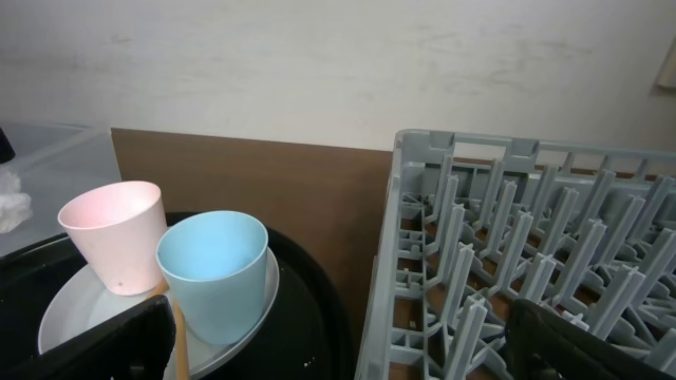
Query: Is the small blue cup at pixel x=212, y=248 less than 100 millimetres from where the fingers end? Yes or no?
Result: No.
Query: What translation, sideways and vertical only, points the jaws at the shallow black tray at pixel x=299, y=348? [mm] Don't use digits.
Result: Twenty-nine millimetres to the left and one hundred fifty-four millimetres down.
Query: The pink cup at pixel x=123, y=225, left of the hand or right of it?
Result: Left.
Query: The shallow black tray is how far from the camera? [mm] Don't use digits.
Result: Two hundred sixty-eight millimetres.
Query: How close are the fingertips to the pale plate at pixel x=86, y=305, distance-wise? [mm] Don't use digits.
Result: Three hundred one millimetres.
